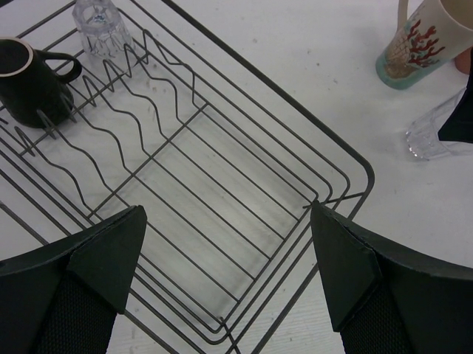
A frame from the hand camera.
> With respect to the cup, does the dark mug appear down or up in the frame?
down
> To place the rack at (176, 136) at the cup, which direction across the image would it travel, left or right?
right
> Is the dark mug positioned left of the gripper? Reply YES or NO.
YES
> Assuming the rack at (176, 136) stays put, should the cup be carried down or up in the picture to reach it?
down
